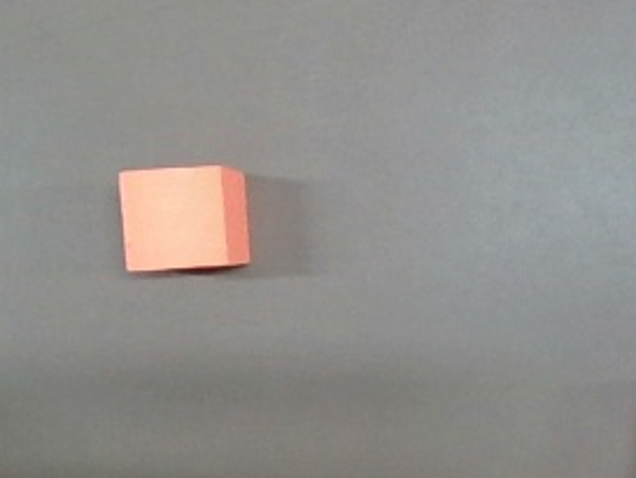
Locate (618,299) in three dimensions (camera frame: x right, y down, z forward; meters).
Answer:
(0.196, 0.038, 0.570)

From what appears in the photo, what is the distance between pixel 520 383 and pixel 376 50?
235mm

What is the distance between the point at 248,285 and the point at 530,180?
0.198 m

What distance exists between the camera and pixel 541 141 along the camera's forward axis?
0.580 meters

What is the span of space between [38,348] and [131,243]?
0.418 feet

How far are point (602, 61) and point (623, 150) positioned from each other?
0.189 feet

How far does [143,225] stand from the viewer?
1.847 ft

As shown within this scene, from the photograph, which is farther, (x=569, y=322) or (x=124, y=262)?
(x=124, y=262)

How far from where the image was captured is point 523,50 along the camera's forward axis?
0.583 metres

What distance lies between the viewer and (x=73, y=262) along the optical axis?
2.075ft

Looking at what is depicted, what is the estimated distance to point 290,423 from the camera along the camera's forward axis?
1.987 ft

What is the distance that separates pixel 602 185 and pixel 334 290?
0.188 m

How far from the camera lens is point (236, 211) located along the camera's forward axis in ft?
1.898

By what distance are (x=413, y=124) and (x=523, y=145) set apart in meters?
0.072

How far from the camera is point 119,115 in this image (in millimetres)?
627

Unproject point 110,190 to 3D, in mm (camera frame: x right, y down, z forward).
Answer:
(-134, -30, 628)

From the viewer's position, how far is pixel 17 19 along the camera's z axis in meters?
0.640

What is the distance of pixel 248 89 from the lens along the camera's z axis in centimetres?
61.3

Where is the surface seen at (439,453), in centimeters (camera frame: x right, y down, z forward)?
(8.1, 14.3, 58.8)
